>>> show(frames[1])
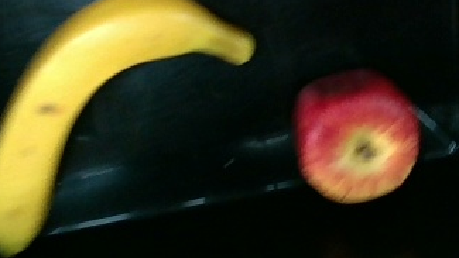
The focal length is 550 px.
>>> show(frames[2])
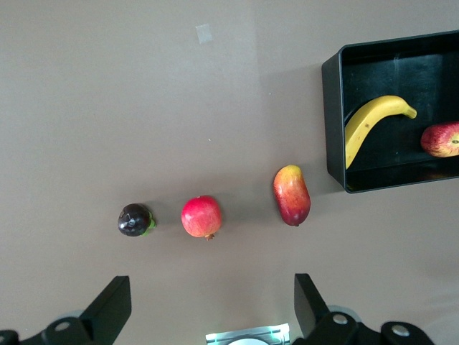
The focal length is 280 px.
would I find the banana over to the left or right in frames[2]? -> Right.
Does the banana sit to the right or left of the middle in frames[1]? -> Left.
